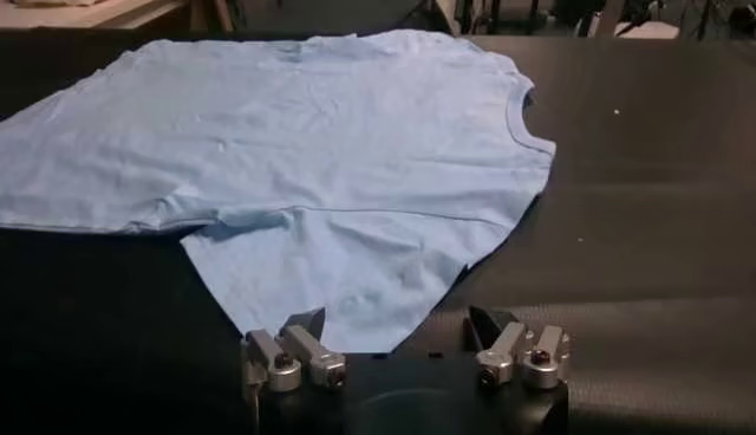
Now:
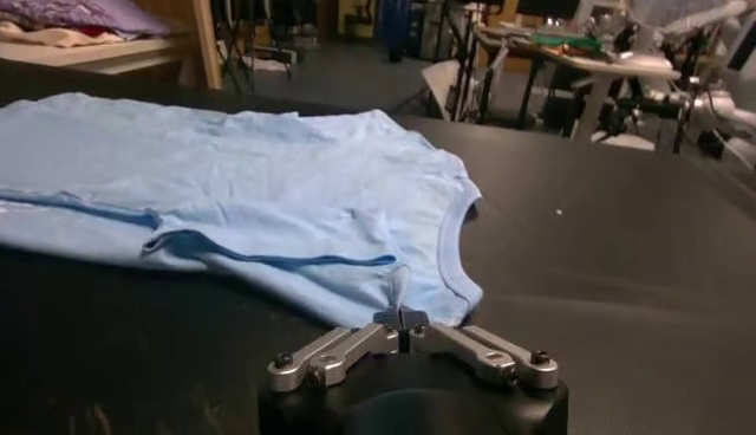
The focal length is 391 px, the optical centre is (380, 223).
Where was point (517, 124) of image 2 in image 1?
[528, 26]
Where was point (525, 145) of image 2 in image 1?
[570, 51]
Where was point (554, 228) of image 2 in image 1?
[616, 126]
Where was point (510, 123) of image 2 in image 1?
[521, 26]
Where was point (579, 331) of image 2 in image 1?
[654, 206]
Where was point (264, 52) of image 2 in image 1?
out of view
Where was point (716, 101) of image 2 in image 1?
out of view
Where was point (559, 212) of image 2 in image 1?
[617, 111]
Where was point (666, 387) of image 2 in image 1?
[730, 238]
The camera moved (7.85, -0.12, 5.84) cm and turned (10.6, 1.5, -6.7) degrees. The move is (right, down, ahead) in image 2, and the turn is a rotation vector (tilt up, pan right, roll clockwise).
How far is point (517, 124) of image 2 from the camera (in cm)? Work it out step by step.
In image 1: (528, 26)
Lens distortion: small
With the camera's turn undone = (528, 26) rotated by (-10.6, -1.5, 6.7) degrees = (523, 127)
Parallax in x = 523 - 517 = 6 px, too small to triangulate
Depth ≈ 321.7 cm
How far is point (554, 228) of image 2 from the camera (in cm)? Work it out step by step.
In image 1: (616, 126)
Lens distortion: small
With the camera's turn undone = (616, 126) rotated by (-10.6, -1.5, 6.7) degrees = (603, 227)
Parallax in x = 603 - 554 = 49 px
Pixels from centre = 603 - 380 = 223 px
Depth = (focal length * move right - pixels from centre * move ahead) / parallax = (391 * 7.85 - 223 * 5.84) / 49 = (3069.35 - 1302.32) / 49 = 1767.03 / 49 = 36.1 cm
